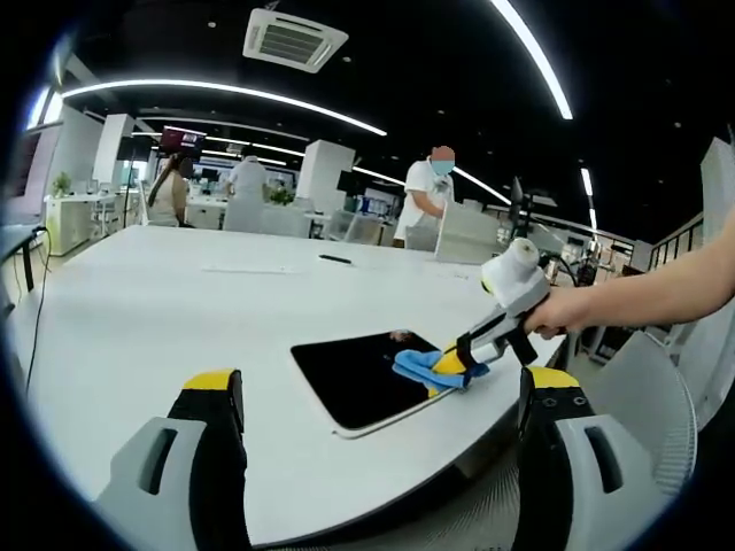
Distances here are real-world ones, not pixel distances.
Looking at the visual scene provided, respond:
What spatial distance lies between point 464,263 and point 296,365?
58.17 inches

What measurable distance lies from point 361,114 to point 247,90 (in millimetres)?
2408

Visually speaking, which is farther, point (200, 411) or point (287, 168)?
point (287, 168)

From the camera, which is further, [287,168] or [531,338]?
[287,168]

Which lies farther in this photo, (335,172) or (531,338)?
(335,172)

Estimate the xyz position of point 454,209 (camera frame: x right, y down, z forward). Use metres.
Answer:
(0.463, -0.397, 1.383)

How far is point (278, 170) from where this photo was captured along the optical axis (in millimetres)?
5996

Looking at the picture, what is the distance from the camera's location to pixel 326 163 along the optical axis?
5970 mm

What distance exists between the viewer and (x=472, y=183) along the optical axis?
5.541m

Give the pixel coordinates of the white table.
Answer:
[149,287]

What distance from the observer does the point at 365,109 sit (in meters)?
4.088

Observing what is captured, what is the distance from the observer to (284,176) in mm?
6114

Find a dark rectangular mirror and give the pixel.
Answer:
(362, 379)

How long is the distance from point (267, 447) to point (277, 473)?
3.0cm

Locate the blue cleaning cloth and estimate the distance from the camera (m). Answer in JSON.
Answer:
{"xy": [426, 366], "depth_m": 0.321}

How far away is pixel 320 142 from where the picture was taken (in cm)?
567.3

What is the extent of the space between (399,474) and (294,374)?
17.0 cm

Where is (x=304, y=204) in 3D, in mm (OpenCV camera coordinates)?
(-1459, -1414, 4609)

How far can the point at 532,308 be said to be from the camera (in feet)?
0.793

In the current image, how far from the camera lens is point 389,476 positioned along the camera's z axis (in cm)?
16.0
